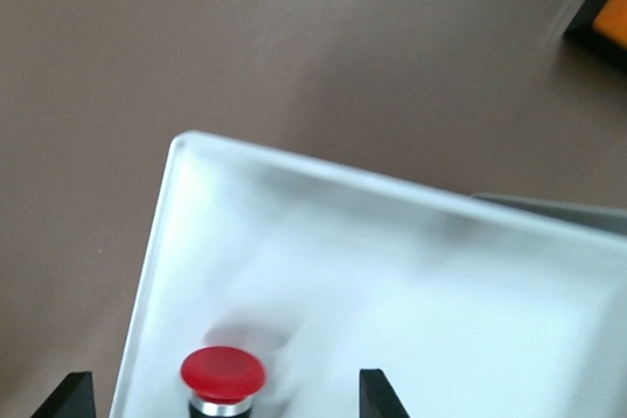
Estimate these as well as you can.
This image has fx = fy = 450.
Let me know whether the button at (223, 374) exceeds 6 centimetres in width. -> no
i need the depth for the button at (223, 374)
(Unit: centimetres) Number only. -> 20.2
